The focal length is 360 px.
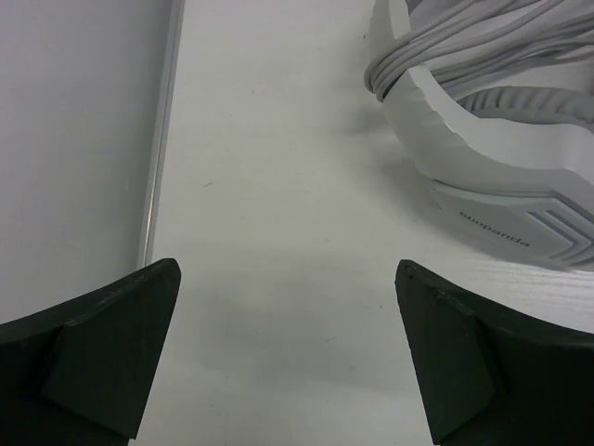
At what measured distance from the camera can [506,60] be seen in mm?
222

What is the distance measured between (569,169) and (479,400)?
0.380ft

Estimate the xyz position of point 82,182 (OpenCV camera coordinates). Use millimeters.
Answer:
(-218, -45, 359)

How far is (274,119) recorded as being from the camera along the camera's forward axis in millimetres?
295

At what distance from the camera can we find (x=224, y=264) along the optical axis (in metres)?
0.297

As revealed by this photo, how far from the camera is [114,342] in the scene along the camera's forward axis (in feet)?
0.330

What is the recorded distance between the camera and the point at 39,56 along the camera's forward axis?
0.314 meters

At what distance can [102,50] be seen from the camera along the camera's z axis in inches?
14.42

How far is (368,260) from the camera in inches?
10.03

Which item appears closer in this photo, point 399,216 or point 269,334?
point 399,216

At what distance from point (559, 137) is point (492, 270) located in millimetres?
102

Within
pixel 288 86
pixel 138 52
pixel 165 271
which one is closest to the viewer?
pixel 165 271

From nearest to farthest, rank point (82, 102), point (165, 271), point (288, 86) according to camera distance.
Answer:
point (165, 271) → point (288, 86) → point (82, 102)

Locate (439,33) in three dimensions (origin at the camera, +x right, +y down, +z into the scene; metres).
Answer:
(0.067, -0.092, 0.171)

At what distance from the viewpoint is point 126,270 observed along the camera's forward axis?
1.345 ft

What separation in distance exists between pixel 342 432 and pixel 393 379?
0.053m

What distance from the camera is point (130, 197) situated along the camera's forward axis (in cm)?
40.9

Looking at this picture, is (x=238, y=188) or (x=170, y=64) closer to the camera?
(x=238, y=188)

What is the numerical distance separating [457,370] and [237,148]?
0.836 ft

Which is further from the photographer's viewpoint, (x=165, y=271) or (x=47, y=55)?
(x=47, y=55)

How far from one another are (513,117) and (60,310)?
181 millimetres

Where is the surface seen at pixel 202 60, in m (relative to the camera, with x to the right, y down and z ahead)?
(-0.089, -0.153, 0.330)

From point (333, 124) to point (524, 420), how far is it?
24.0 centimetres
